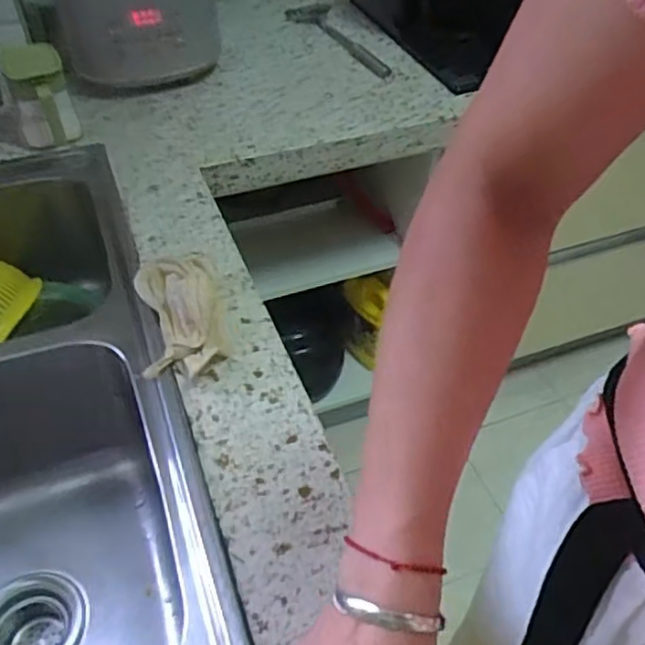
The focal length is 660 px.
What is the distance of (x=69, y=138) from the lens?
2.966ft

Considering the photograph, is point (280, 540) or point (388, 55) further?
point (388, 55)

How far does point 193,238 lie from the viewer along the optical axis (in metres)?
0.759

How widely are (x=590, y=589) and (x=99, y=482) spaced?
0.566m

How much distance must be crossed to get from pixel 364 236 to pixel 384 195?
0.089 m

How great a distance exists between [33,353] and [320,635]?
452 millimetres

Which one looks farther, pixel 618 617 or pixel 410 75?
pixel 410 75

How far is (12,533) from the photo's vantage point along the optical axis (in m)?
0.740

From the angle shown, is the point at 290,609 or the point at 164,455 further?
the point at 164,455

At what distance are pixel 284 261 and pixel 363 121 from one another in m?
0.365

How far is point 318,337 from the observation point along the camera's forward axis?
136.3 centimetres

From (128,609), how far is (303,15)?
3.542ft

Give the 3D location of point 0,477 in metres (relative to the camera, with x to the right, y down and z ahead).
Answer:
(-0.358, 0.172, 0.730)

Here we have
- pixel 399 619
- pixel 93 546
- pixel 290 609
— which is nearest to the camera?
pixel 399 619

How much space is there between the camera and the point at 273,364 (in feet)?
2.047

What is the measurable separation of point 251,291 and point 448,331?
0.398 metres

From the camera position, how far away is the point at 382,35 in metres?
1.174

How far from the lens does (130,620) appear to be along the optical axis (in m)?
0.660

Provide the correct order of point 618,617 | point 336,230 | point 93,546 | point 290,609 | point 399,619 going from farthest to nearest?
1. point 336,230
2. point 93,546
3. point 290,609
4. point 618,617
5. point 399,619

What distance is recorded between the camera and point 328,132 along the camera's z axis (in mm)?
942

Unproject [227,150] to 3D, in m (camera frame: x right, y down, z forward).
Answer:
(-0.129, -0.235, 0.896)

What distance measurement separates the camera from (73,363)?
668mm

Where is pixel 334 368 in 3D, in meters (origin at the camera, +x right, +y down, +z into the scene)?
(0.026, 0.096, 1.372)
